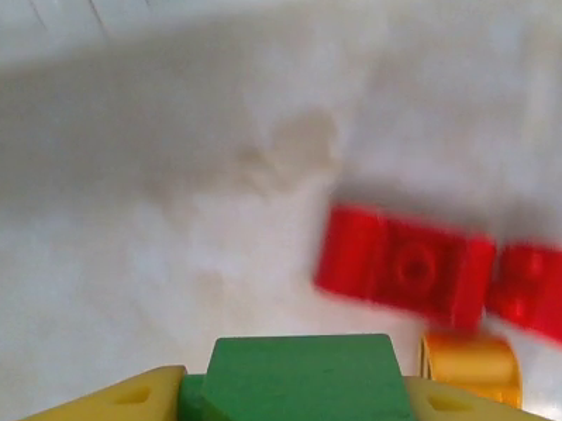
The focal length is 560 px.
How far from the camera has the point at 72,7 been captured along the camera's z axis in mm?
163

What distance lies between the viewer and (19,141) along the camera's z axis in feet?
0.663

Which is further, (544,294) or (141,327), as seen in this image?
(141,327)

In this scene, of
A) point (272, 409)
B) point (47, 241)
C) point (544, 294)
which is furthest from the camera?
point (47, 241)

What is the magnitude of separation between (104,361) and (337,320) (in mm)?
87

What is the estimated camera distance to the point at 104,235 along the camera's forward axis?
0.204 m

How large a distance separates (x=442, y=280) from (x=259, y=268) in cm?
6.6

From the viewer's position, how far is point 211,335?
207mm

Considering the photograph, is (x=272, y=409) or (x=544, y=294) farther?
(x=544, y=294)

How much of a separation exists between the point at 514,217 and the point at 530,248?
0.021 metres

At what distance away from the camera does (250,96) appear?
20.7cm

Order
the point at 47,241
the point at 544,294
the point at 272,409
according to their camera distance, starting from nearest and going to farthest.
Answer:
1. the point at 272,409
2. the point at 544,294
3. the point at 47,241

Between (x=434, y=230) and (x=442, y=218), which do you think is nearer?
(x=434, y=230)

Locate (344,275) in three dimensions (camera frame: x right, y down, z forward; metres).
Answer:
(0.022, 0.022, 0.191)

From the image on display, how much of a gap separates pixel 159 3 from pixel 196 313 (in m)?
0.108

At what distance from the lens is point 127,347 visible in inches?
8.07

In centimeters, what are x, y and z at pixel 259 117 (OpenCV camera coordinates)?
(-0.8, -3.5, 20.7)

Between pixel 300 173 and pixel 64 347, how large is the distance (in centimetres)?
10.8

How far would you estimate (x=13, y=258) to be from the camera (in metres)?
0.202

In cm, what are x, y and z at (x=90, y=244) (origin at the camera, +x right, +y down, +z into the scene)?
(-7.0, 1.2, 20.4)

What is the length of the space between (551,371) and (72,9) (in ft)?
0.701

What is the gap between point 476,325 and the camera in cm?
19.5

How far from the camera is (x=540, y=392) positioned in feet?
0.704
